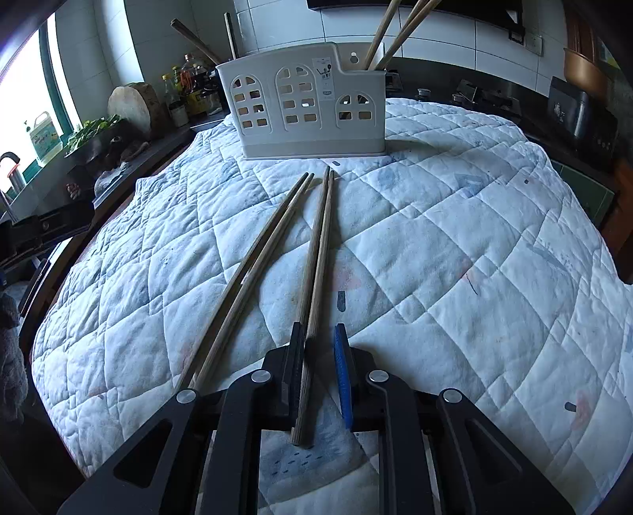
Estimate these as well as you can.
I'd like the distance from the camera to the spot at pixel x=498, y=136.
29.8cm
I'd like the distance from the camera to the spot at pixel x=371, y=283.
15.5cm
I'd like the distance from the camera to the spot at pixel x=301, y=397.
11.4cm
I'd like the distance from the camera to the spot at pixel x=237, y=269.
17.3cm
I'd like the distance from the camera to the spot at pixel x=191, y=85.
64.7cm
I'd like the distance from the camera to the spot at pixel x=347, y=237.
18.3cm
